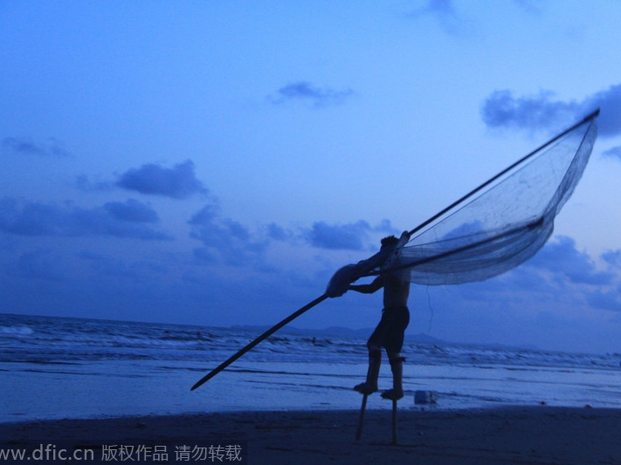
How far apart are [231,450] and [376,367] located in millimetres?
1513

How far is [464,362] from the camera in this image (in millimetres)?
30452

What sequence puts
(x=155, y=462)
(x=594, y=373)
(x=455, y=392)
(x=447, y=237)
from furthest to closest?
(x=594, y=373), (x=455, y=392), (x=447, y=237), (x=155, y=462)

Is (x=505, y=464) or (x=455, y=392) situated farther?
(x=455, y=392)

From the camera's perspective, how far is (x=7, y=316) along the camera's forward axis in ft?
211

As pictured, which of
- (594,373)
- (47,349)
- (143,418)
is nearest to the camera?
(143,418)

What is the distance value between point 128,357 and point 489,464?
15.7 m

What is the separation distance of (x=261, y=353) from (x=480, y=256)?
2082cm

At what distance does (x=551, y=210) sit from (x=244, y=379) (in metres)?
10.2

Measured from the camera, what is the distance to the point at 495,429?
28.3ft

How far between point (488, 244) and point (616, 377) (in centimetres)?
2399

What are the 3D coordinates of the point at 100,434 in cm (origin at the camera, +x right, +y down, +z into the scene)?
(-214, 206, 696)

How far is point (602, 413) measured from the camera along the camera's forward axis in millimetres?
11726

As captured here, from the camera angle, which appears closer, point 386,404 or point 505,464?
point 505,464

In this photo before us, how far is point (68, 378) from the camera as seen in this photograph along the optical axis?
12.9 m

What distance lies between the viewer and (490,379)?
20.0m

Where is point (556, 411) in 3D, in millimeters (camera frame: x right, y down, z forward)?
(4355, 3167, 11897)

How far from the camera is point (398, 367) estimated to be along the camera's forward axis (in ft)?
20.7

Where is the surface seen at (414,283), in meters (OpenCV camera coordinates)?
(1.02, 0.50, 6.61)

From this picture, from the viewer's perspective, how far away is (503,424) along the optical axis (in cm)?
926

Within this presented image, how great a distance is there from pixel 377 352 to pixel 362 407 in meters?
0.55

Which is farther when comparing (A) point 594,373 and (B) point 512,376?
(A) point 594,373

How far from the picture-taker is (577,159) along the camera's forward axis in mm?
5871
